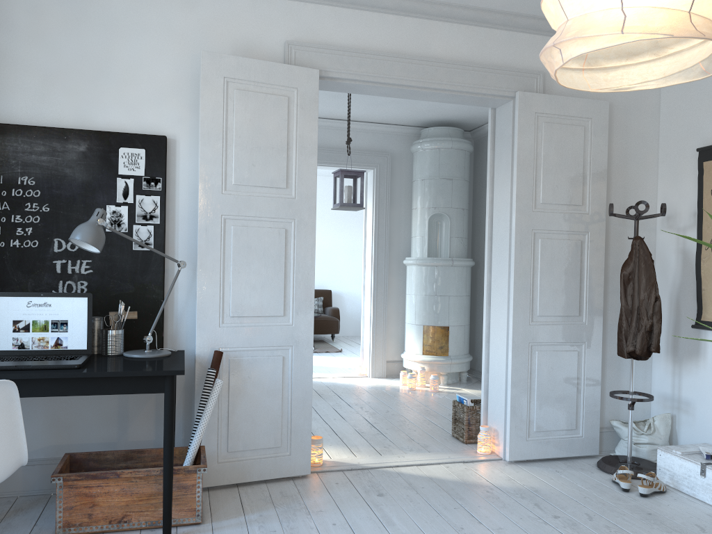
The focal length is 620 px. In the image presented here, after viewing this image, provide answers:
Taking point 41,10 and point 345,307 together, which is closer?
point 41,10

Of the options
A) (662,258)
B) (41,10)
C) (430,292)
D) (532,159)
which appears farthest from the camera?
(430,292)

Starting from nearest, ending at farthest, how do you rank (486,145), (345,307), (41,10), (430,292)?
1. (41,10)
2. (430,292)
3. (486,145)
4. (345,307)

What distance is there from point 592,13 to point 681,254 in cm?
346

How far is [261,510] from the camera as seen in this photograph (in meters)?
3.08

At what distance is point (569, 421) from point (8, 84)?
3804mm

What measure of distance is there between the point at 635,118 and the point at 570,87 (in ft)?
11.0

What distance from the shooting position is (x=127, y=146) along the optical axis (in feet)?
10.7

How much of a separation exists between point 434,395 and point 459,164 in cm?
243

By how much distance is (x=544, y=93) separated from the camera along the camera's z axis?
4000 millimetres

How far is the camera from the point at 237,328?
132 inches

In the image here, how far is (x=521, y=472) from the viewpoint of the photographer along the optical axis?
3.75 m

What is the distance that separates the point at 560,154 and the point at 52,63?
300cm

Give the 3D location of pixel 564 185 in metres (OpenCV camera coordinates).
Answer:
(1.34, -0.60, 3.96)

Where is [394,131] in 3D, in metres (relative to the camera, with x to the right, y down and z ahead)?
(0.43, -1.63, 6.86)

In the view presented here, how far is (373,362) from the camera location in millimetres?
6855

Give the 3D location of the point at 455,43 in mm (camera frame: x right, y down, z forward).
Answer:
(614, -1456, 3823)

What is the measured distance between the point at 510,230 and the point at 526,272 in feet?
0.97

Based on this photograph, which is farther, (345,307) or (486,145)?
(345,307)

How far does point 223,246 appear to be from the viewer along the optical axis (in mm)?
3322

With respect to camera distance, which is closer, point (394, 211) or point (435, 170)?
point (435, 170)

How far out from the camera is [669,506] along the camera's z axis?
3.25m

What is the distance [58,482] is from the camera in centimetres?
270
